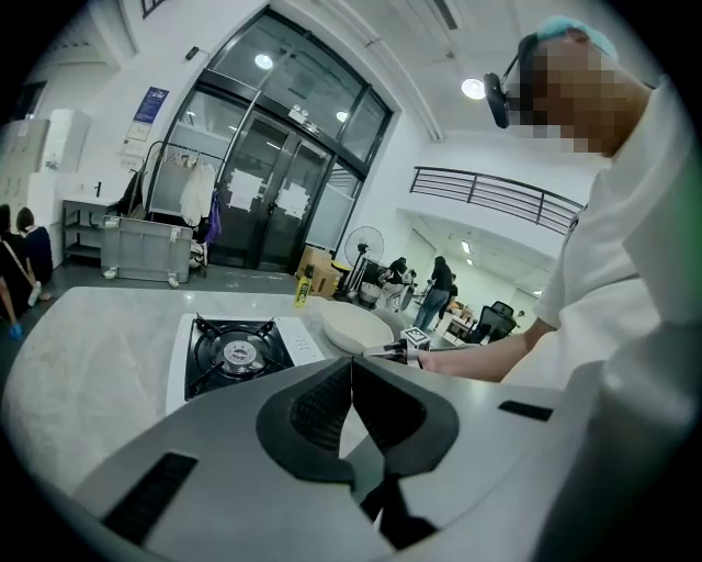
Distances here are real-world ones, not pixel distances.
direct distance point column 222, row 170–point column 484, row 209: 4.66 m
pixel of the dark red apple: not visible
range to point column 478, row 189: 2.80 m
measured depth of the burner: 0.28 m
